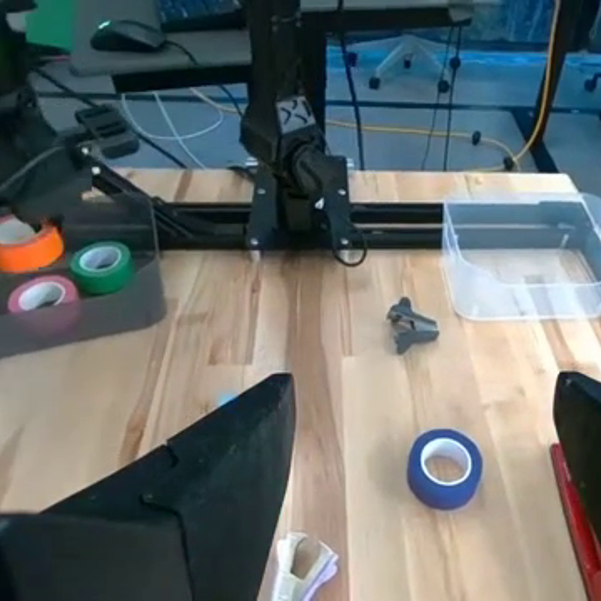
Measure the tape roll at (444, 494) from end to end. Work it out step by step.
Actual size ≈ 6.6 cm
Edges: (444, 429), (444, 510)
Size in the image = 510 - 429 = 81 px
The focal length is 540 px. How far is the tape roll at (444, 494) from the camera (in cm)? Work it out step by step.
Depth = focal length * actual size / size in the image = 540 * 6.6 / 81 = 44.0 cm
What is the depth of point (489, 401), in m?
0.525
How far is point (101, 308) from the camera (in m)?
0.525
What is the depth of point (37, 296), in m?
0.551
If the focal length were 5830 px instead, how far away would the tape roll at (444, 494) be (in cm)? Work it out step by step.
Depth = focal length * actual size / size in the image = 5830 * 6.6 / 81 = 475.0 cm
